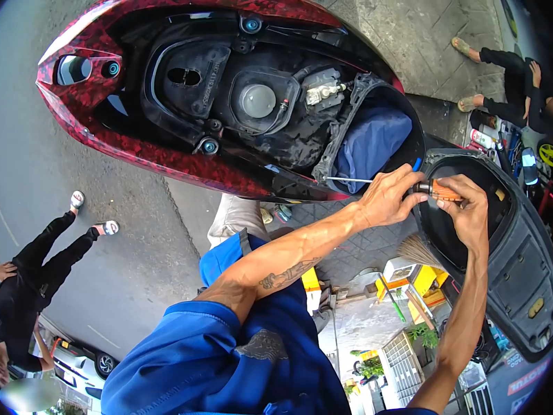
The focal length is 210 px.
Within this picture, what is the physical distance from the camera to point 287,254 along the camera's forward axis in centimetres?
32.3

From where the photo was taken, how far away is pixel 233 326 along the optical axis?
0.223 metres

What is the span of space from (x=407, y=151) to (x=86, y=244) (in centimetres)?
203.3

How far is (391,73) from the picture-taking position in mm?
354

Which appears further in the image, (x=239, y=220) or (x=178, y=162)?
(x=239, y=220)

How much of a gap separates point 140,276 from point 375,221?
2194mm

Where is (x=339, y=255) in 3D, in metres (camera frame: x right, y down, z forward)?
(0.534, 0.408, 1.716)

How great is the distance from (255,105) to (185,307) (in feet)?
1.026

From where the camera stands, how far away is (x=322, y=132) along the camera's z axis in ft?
1.359

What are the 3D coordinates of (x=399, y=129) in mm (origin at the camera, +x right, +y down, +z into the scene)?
(351, -214, 501)

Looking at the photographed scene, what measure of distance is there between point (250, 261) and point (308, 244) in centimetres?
9.4

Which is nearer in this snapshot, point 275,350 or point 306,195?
point 275,350

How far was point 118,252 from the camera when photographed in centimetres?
153.1

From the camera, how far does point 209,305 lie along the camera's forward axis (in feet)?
0.763

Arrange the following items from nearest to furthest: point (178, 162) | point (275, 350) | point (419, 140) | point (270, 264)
point (275, 350)
point (178, 162)
point (270, 264)
point (419, 140)

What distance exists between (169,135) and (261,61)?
191mm

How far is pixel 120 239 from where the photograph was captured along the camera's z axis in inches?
57.88

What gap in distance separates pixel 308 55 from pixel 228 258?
44.1 centimetres

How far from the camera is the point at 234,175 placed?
345mm

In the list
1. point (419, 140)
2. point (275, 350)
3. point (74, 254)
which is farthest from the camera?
point (74, 254)

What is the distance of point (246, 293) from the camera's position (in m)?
0.280

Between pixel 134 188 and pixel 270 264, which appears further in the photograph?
pixel 134 188

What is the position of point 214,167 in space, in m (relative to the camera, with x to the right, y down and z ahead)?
(-0.096, -0.062, 0.317)
